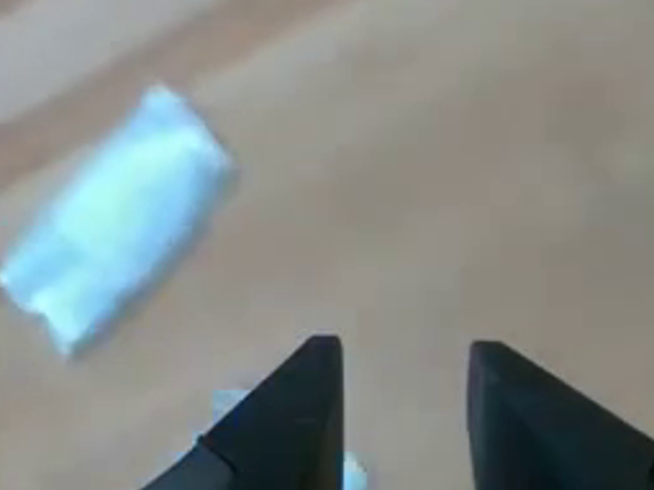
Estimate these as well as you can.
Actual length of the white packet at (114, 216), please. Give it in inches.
roughly 3.4 in
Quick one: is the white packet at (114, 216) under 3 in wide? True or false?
true
